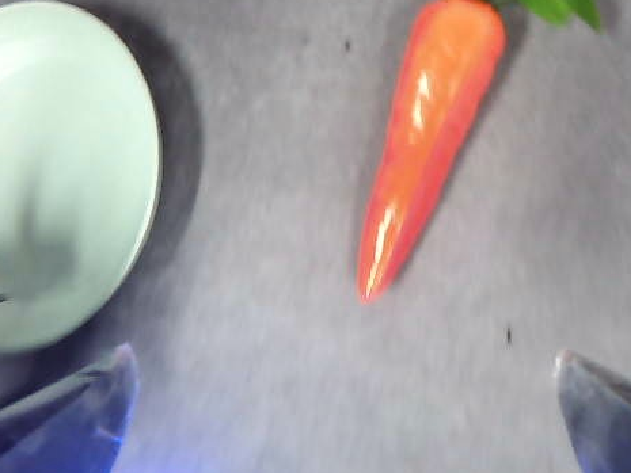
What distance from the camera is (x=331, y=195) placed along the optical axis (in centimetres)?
31.7

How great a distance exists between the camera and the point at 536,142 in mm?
282

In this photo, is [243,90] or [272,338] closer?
[272,338]

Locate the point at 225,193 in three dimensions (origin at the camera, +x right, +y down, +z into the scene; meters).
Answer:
(-0.049, -0.024, 0.338)

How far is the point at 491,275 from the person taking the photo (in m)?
0.284

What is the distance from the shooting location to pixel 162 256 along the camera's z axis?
34.8 cm

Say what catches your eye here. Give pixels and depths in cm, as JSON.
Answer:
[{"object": "carrot", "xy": [428, 132], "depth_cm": 27.0}]

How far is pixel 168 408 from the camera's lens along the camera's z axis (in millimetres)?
337

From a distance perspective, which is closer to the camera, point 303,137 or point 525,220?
point 525,220

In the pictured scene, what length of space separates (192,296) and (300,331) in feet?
0.218

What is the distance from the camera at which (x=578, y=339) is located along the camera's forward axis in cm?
26.7

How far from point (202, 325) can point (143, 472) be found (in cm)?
8.7

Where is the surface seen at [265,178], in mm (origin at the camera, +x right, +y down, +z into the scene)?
(-27, -31, 331)

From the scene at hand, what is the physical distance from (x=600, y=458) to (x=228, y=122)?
0.274m

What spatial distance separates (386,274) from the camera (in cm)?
28.5

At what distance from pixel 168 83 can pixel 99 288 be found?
12.4 cm

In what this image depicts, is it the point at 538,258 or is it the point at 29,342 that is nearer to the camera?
the point at 538,258

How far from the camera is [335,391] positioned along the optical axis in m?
0.305
